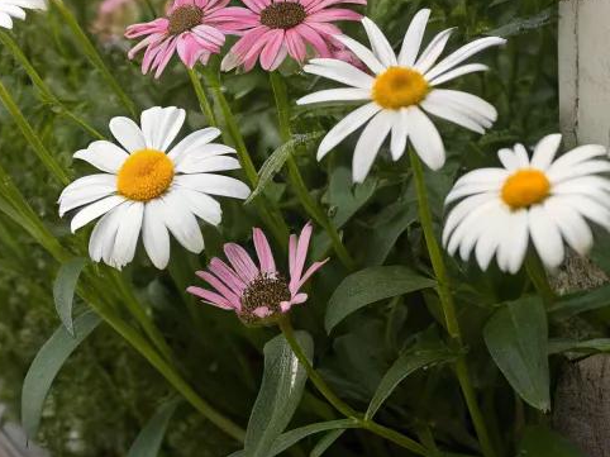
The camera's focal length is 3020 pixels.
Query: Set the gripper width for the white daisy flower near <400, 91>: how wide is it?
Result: ~65 mm.
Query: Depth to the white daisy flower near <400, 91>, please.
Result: ~929 mm.
